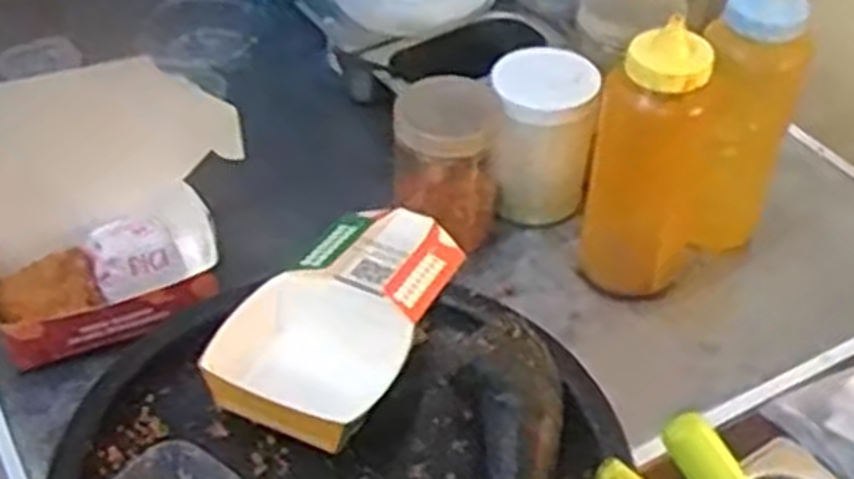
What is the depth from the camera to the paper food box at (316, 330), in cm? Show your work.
Edge pixels: (416, 212), (254, 422)
Actual span parallel to the image plane ~ 19.0 cm
Apparent span = sqrt((416 - 254)**2 + (422 - 212)**2) = 265 px
Focal length ~ 1050 px
Distance = focal length * actual span / apparent span = 1050 * 19.0 / 265 = 75.3 cm
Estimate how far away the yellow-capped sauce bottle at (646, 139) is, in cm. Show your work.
Edge pixels: (675, 14), (631, 297)
Actual span parallel to the image plane ~ 22.3 cm
Apparent span = sqrt((675 - 631)**2 + (297 - 14)**2) = 286 px
Distance = focal length * actual span / apparent span = 1050 * 22.3 / 286 = 81.9 cm
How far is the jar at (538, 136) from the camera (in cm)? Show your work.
Edge pixels: (545, 47), (545, 226)
Actual span parallel to the image plane ~ 15.3 cm
Apparent span = 226 - 47 = 179 px
Distance = focal length * actual span / apparent span = 1050 * 15.3 / 179 = 89.7 cm
